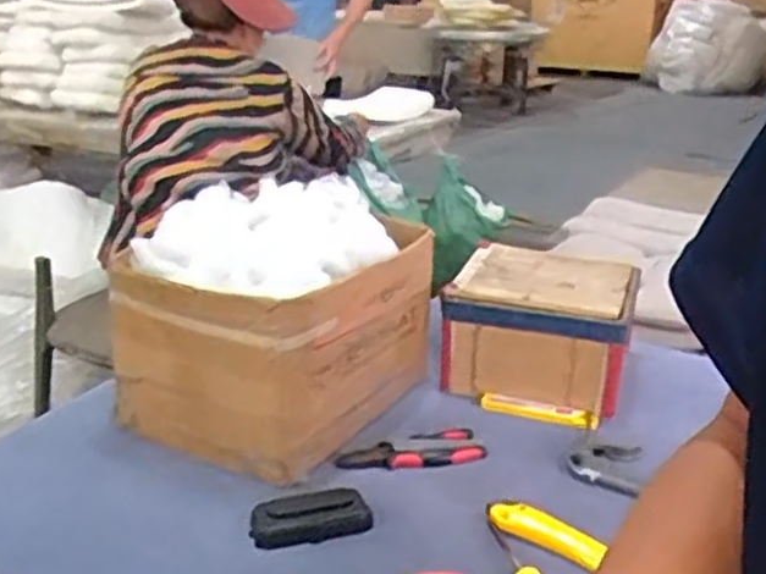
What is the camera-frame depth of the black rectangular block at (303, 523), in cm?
83.2
